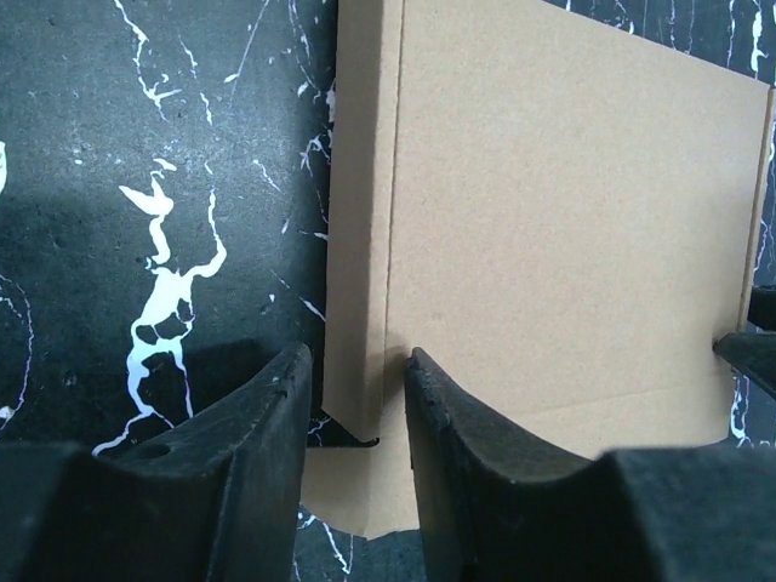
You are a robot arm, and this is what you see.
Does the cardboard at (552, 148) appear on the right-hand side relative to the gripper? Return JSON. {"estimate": true}
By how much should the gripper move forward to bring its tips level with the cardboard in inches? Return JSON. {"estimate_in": 2.4}
